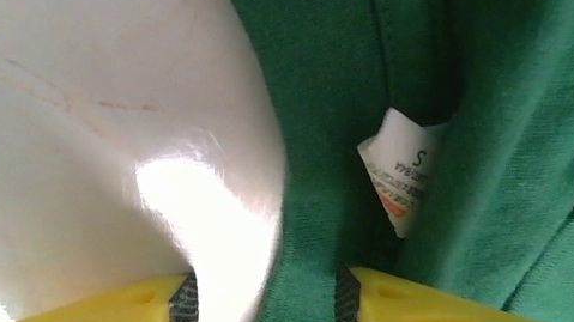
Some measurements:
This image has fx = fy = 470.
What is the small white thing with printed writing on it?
It is a clothing label marked with the letter S.
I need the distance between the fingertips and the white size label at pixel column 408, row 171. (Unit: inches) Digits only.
1.5
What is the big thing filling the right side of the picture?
It is a piece of green fabric that looks like a garment.
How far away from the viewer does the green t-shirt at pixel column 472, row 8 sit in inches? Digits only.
2.8
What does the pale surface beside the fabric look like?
It is a smooth, shiny white surface with a few faint brownish marks.
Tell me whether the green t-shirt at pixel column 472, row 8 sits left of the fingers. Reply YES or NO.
NO
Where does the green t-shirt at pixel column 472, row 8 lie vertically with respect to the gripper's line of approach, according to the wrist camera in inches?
2.2 up
